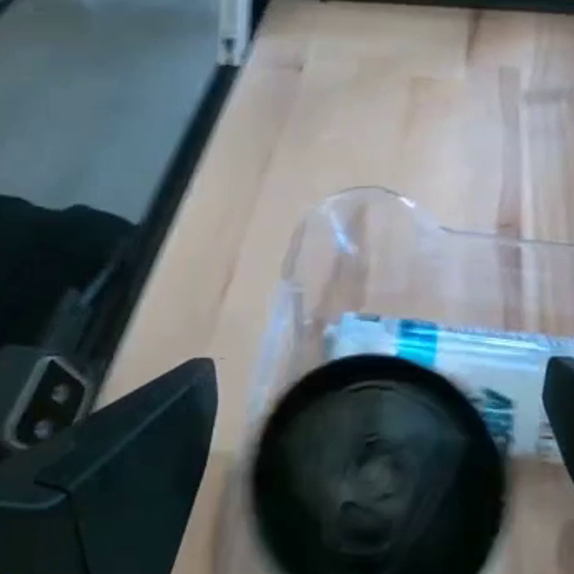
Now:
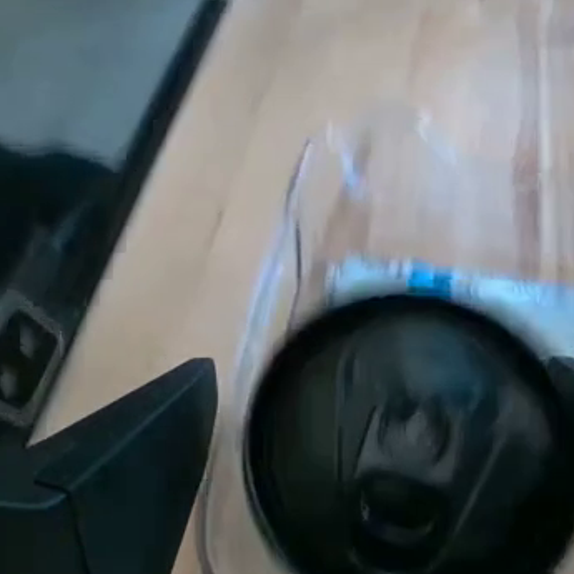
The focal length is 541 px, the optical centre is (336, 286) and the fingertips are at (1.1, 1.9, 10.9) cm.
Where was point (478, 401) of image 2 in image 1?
[430, 450]
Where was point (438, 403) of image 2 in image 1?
[399, 450]
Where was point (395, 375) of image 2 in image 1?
[367, 427]
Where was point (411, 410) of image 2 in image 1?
[376, 456]
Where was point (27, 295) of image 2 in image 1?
[60, 348]
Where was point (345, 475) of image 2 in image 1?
[327, 507]
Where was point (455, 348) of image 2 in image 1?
[415, 406]
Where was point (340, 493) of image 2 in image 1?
[321, 521]
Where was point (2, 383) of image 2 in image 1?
[38, 429]
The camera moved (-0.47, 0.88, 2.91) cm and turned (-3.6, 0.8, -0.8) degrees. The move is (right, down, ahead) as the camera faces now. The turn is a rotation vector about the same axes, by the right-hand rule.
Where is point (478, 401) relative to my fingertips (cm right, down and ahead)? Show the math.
Match in image 1: (430, 450)
Lens distortion: small
Corrected for the turn = (430, 450) rotated by (3.6, -0.8, 0.8) degrees = (419, 414)
Shift in x = 419 - 478 = -59 px
Pixels from centre = 419 - 336 = 83 px
Depth = (focal length × move right - pixels from centre × move ahead) / shift = (541 × (-0.47) - 83 × 2.91) / (-59) = (-254.27 - 241.53) / (-59) = -495.8 / (-59) = 8.4 cm
Right of the camera = (x - centre x) × depth / focal length = (478 - 336) × 8.4 / 541 = 2.2 cm
Down from the camera = (y - centre y) × depth / focal length = (401 - 286) × 8.4 / 541 = 1.8 cm
From the fingertips = (right, down, depth) - fingertips = (2.2, 1.8, 8.4) - (1.1, 1.9, 10.9) = (1.1, -0.1, -2.5) cm
Between the fingers? yes
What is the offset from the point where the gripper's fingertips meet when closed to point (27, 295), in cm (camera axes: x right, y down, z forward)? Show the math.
Match in image 1: (60, 348)
Lens distortion: small
Corrected for the turn = (60, 348) rotated by (3.6, -0.8, 0.8) degrees = (51, 310)
Shift in x = 51 - 27 = 24 px
Pixels from centre = 51 - 336 = -285 px
Depth = (focal length × move right - pixels from centre × move ahead) / shift = (541 × (-0.47) - (-285) × 2.91) / 24 = (-254.27 - (-829.35)) / 24 = 575.08 / 24 = 24.0 cm
Right of the camera ≈ -13.9 cm
Down from the camera ≈ 0.4 cm
From the fingertips = (right, down, depth) - fingertips = (-13.9, 0.4, 24.0) - (1.1, 1.9, 10.9) = (-15.0, -1.5, 13.1) cm
Between the fingers? no
